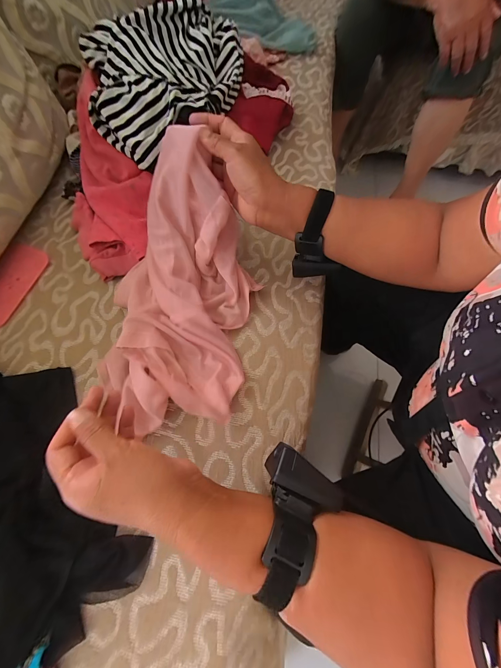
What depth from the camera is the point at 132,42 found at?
1.278 ft

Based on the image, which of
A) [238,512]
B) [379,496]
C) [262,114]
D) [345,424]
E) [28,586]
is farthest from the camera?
[345,424]

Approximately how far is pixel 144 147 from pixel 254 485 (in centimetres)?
50.0

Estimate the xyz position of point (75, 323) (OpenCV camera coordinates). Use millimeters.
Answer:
(-262, -16, 382)

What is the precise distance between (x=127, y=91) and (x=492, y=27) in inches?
28.48

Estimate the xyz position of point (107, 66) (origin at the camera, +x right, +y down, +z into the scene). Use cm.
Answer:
(-22.3, -41.7, 39.9)

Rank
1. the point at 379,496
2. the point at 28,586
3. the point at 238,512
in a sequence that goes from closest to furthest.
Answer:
1. the point at 238,512
2. the point at 28,586
3. the point at 379,496

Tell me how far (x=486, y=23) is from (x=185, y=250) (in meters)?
0.76

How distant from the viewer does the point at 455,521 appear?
31.9 centimetres

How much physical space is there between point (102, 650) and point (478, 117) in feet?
4.55

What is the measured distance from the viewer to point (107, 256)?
0.40 metres

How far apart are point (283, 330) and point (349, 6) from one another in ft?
2.40

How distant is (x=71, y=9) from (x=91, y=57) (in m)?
0.23

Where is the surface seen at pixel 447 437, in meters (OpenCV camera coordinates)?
(0.221, 0.115, 0.286)

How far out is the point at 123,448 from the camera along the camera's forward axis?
0.20 metres

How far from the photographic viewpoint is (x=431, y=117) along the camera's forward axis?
643 mm

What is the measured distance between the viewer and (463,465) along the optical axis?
269 millimetres

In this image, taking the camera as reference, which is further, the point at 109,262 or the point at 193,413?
the point at 109,262

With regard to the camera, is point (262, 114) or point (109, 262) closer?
point (109, 262)

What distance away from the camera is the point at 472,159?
910mm

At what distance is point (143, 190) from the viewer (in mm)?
429

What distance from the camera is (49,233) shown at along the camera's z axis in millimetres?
448

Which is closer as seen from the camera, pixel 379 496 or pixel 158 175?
pixel 158 175
